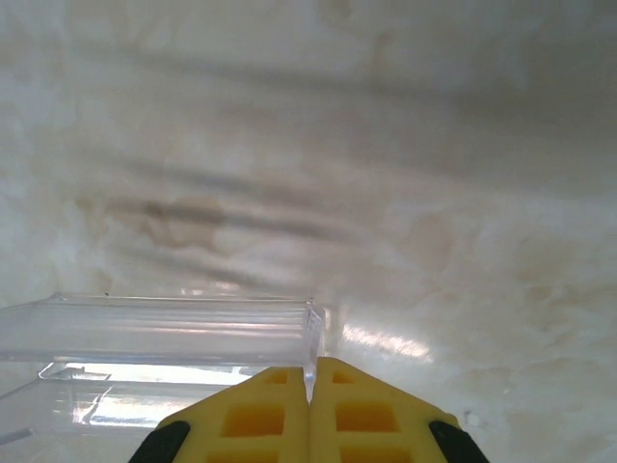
> quick q: point x=498, y=257 under 5in from the cam?
No
> quick q: point x=118, y=290 under 5in from the cam?
No
> quick q: point x=463, y=324 under 11in from the cam?
Yes
> quick q: point x=257, y=202 under 5in from the cam?
No
